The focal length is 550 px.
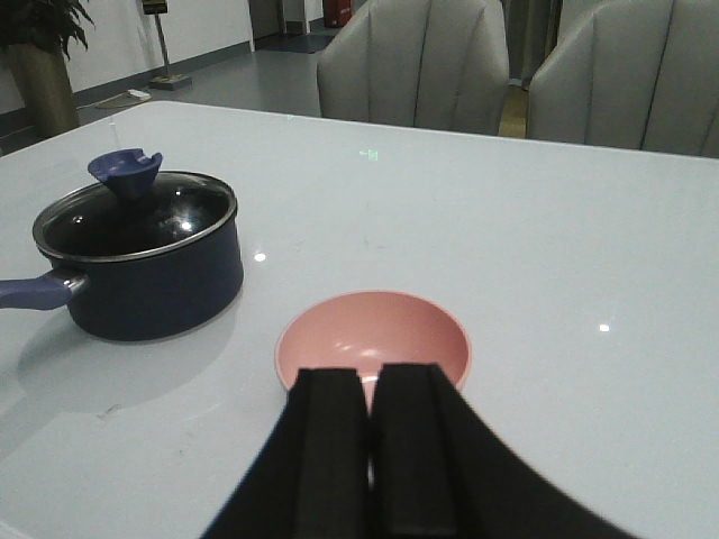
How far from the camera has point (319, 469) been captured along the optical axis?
78 mm

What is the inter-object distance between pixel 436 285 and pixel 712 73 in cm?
93.0

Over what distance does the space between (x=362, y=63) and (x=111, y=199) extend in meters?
1.03

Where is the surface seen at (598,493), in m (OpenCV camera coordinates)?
(0.149, 0.146, 0.343)

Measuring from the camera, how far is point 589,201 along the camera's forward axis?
68.9cm

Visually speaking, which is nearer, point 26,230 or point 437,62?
point 26,230

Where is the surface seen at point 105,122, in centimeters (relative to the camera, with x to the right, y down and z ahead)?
(-46.7, -24.8, 103.7)

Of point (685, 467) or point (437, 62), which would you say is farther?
point (437, 62)

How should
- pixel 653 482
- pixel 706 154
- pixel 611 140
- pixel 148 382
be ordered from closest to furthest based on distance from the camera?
pixel 653 482
pixel 148 382
pixel 706 154
pixel 611 140

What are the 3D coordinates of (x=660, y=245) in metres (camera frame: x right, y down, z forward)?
(0.323, -0.012, 0.593)

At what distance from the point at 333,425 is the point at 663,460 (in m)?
0.36

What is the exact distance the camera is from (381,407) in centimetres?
9.6

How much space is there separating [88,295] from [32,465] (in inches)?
5.19

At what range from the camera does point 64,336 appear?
0.49m

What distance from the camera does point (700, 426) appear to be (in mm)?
385

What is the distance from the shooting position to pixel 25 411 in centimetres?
41.9

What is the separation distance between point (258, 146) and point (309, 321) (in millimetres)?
550

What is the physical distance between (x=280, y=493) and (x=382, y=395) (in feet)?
0.10

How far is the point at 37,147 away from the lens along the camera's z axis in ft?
3.06

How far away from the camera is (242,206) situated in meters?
0.71

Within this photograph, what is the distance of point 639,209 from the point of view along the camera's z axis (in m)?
0.67

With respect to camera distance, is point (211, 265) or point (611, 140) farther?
point (611, 140)

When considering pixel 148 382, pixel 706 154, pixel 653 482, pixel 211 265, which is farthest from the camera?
pixel 706 154
